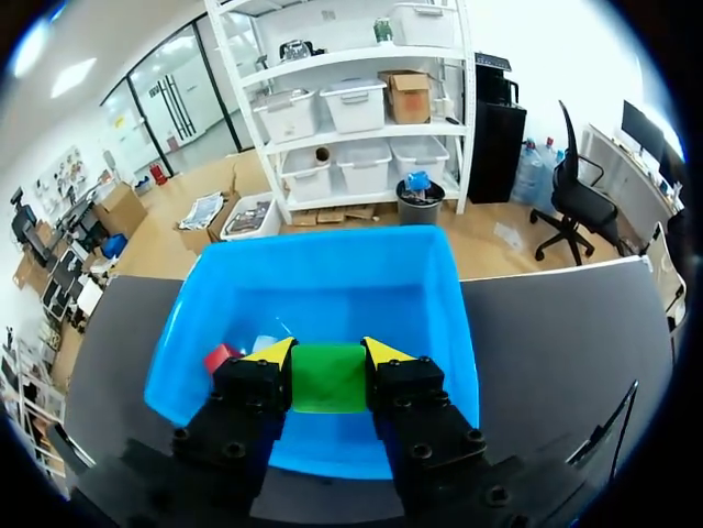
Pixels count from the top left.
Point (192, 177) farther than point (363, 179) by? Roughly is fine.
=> Approximately 5 ft
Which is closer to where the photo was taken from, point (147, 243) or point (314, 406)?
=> Point (314, 406)
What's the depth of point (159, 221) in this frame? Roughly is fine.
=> Approximately 7 ft
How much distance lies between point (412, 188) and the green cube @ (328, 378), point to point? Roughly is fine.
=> Approximately 4 ft
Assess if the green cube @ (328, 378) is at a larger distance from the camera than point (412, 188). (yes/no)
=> No
